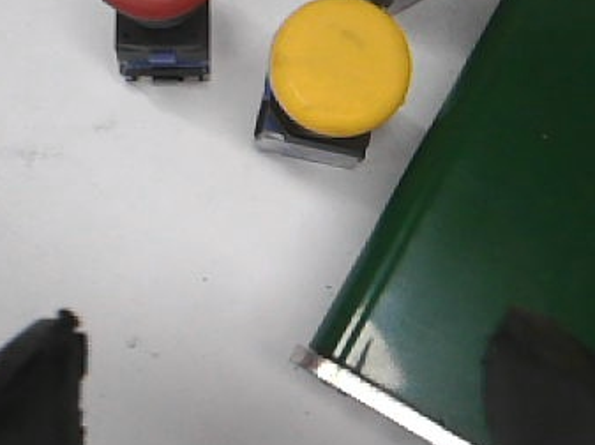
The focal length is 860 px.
Input: Distance to point (262, 320) exceeds distance to point (514, 200) by how much?
Output: 6.0 cm.
Input: Distance to point (149, 235) exceeds distance to point (470, 158) by how much?
Output: 6.0 cm.
Input: Point (180, 6) — depth?
Output: 22.5 cm.
Input: What's the camera depth reading for point (359, 113)?
Output: 22.7 cm.
